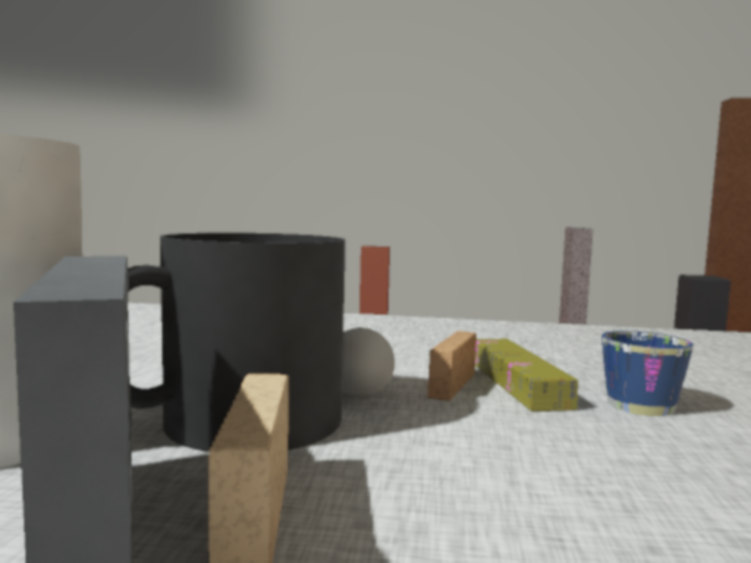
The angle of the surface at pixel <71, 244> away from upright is 1°.
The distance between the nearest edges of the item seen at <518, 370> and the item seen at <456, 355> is 8 mm.
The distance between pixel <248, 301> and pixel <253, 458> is 105 mm.
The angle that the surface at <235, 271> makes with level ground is 90°.
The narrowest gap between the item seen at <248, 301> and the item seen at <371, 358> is 4 mm.
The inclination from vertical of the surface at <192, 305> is 0°.
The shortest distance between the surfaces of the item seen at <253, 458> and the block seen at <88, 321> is 22 mm.
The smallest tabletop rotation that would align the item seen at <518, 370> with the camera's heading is 10°.
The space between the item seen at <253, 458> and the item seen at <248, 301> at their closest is 19 mm.
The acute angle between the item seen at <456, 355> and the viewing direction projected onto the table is 22°.
